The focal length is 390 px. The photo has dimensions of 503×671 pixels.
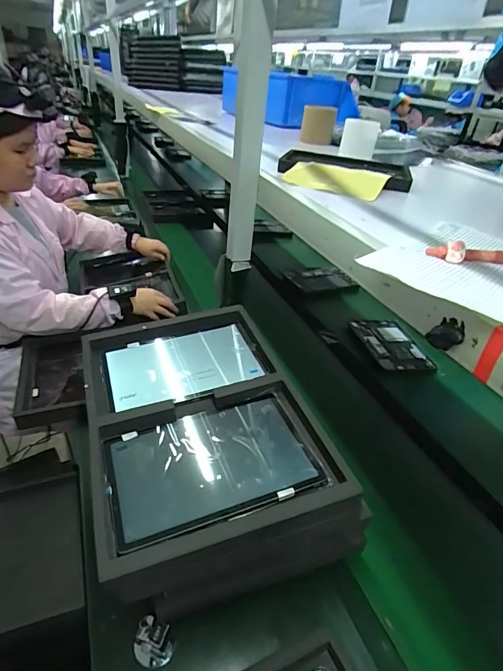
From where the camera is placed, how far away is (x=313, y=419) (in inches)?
21.51

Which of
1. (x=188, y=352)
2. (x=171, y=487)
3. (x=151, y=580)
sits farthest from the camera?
(x=188, y=352)

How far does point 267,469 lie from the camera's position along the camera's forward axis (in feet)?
1.575

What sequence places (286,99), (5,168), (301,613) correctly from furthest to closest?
(286,99), (5,168), (301,613)

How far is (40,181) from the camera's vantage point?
2.146m

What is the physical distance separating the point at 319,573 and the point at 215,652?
185mm

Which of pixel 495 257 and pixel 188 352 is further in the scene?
pixel 188 352

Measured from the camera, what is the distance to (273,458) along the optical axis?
49.5cm

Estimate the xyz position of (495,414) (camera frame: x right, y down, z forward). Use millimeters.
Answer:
(646, 214, 1061)

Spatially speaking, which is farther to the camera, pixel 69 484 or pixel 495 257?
pixel 69 484

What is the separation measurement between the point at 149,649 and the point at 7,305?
0.808 m

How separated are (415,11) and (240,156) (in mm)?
1188

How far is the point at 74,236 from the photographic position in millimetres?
1378

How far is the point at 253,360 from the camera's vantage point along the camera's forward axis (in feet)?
2.191

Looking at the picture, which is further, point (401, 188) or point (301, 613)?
point (401, 188)

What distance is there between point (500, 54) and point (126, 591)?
187.4cm

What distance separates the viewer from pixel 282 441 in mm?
518

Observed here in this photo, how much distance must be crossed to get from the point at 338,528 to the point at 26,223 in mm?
1140

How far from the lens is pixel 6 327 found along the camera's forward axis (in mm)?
1009

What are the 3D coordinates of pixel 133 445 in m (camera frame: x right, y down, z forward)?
(-0.158, 0.149, 0.512)

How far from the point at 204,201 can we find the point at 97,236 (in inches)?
47.46

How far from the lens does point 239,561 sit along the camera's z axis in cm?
42.6

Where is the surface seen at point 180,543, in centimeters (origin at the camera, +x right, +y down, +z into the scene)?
(-7.4, 21.9, 39.1)
